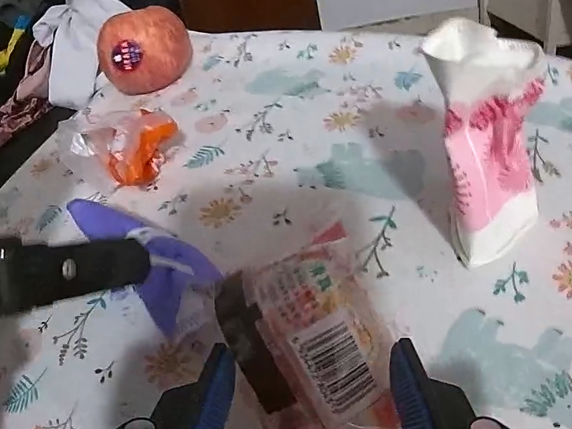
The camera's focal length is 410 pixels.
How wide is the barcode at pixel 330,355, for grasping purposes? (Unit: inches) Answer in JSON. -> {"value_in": 0.6}
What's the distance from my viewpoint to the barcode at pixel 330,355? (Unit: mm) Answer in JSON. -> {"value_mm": 103}
